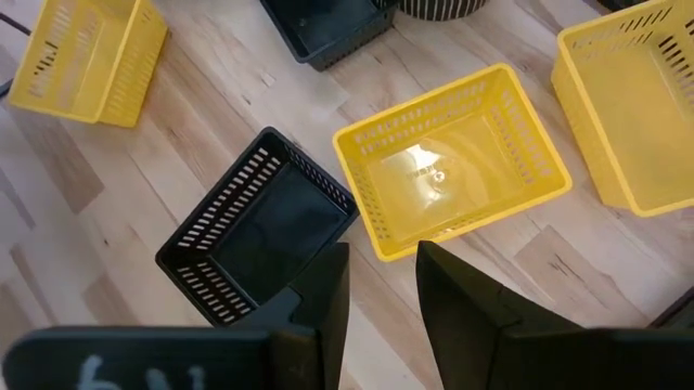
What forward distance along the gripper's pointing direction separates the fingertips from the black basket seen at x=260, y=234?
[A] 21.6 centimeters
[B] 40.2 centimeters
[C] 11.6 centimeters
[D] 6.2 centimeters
[A] 21.6 centimeters
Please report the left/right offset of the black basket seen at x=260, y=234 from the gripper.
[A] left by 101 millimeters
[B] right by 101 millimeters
[A] left by 101 millimeters
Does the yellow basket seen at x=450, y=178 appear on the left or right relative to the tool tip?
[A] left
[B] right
[B] right
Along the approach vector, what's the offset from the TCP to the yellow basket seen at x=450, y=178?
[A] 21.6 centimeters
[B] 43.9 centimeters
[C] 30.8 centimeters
[A] 21.6 centimeters
